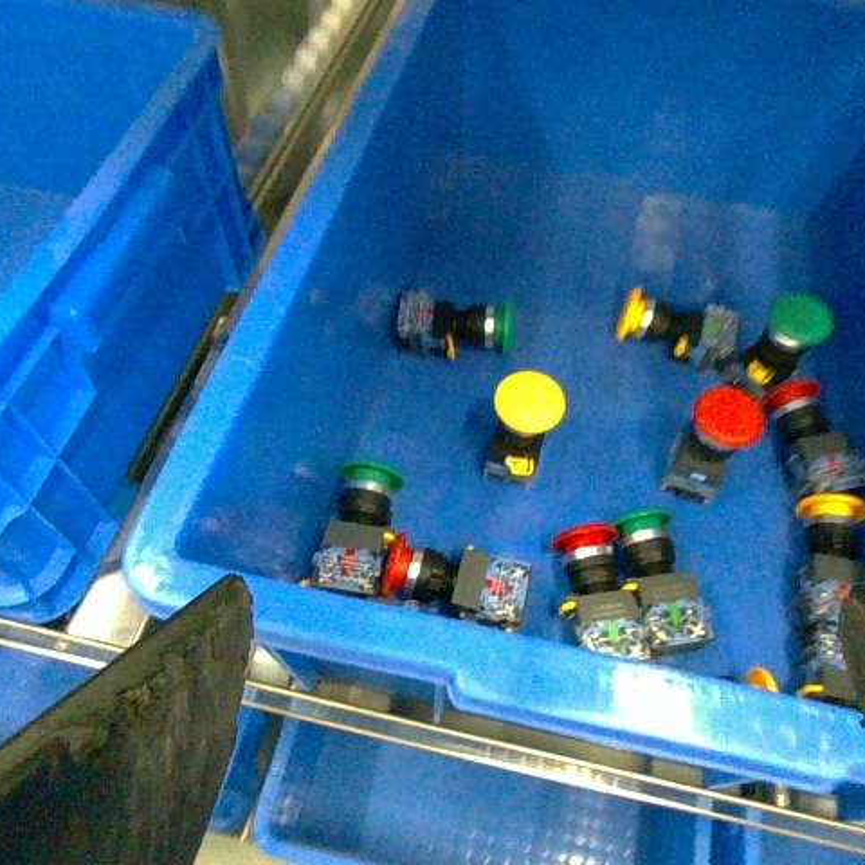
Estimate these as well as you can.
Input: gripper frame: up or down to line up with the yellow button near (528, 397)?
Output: down
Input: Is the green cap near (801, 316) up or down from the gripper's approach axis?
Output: down
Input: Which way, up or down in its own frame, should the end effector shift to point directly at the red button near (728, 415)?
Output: down
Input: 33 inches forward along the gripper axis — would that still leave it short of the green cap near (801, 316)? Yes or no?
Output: no
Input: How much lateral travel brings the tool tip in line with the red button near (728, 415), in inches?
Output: 5.2 inches to the right
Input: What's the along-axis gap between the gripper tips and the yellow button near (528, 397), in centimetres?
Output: 28.3 centimetres
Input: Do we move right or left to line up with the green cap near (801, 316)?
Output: right
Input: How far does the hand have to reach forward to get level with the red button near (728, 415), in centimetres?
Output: 27.2 centimetres
